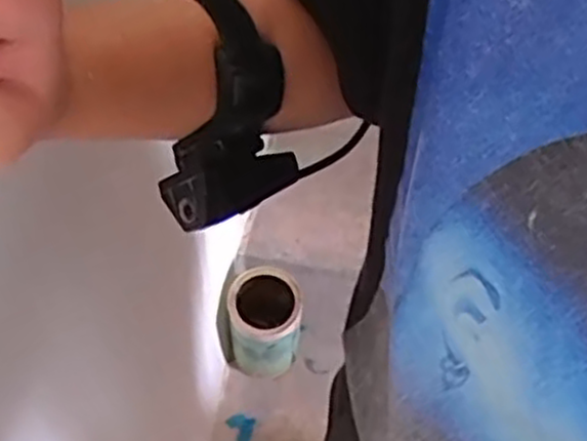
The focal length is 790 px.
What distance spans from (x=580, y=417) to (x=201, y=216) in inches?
7.85

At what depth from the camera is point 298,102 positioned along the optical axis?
39.5cm

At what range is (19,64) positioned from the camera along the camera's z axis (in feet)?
0.788

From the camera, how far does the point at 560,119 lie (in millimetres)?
224

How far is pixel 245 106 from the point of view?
0.368 meters

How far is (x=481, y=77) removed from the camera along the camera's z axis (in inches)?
9.36

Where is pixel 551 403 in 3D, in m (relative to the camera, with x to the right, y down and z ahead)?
(0.080, 0.056, 0.241)

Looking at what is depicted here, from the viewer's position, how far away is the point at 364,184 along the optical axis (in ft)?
3.918

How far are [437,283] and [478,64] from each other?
7.7 centimetres

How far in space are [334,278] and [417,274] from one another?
943 millimetres

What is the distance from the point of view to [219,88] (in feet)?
1.169

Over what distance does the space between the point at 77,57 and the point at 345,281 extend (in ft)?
3.123

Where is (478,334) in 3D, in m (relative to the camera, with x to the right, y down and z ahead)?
(0.062, 0.038, 0.262)

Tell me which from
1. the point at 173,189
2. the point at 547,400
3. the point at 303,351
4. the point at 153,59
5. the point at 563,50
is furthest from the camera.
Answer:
the point at 303,351

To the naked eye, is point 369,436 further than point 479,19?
Yes

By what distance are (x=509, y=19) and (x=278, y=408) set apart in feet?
3.495

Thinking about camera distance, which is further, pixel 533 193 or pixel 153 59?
pixel 153 59

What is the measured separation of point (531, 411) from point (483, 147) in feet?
0.284

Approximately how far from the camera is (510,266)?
244 millimetres

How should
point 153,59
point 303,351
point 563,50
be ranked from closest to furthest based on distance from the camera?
1. point 563,50
2. point 153,59
3. point 303,351

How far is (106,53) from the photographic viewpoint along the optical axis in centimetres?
31.2

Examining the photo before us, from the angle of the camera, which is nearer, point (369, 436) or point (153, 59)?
point (153, 59)

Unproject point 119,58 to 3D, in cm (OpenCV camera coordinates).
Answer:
(-6.9, -6.4, 31.6)
